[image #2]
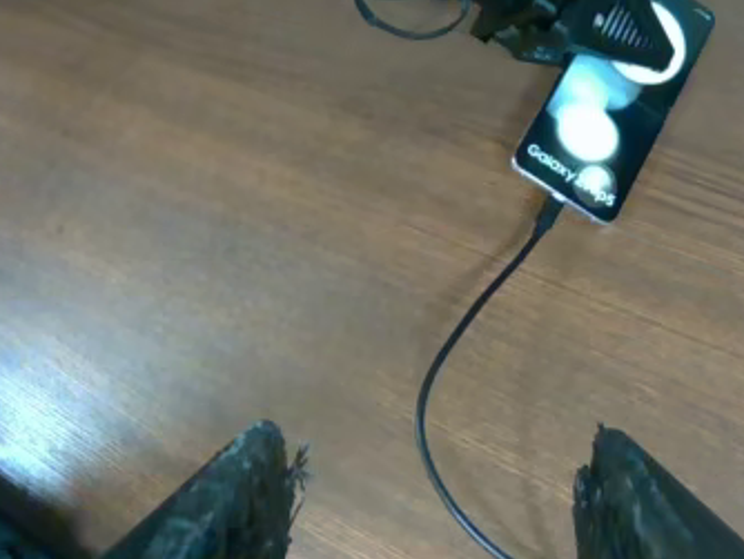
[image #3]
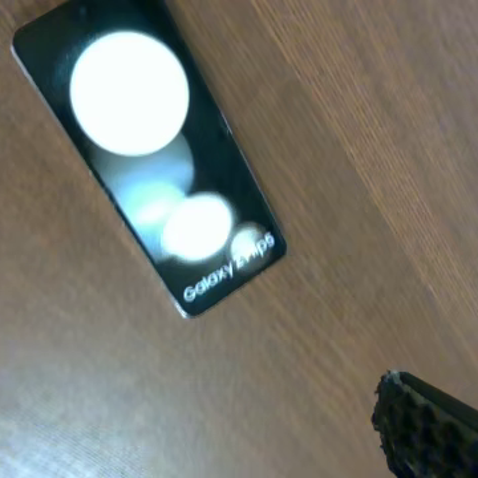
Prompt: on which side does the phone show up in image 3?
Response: Left

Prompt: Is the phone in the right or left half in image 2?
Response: Right

